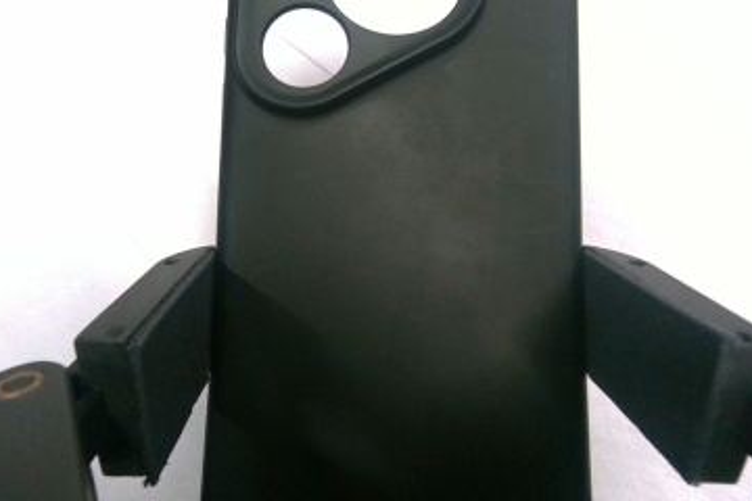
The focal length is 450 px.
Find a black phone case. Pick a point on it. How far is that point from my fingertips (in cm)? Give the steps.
Where the fingertips would meet: pixel (387, 285), depth ≈ 11.2 cm
Black phone case: pixel (397, 341), depth ≈ 7.7 cm
Ahead = object depth - fingertip depth = 7.7 - 11.2 = -3.5 cm
Right of the fingertips ≈ -0.1 cm
Down from the fingertips ≈ 0.7 cm
Straight-line distance = √(ahead² + right² + down²) = √((-3.5)² + (-0.1)² + 0.7²) = 3.6 cm
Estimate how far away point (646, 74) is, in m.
0.158
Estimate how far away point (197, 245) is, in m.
0.151
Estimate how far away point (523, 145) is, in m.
0.080
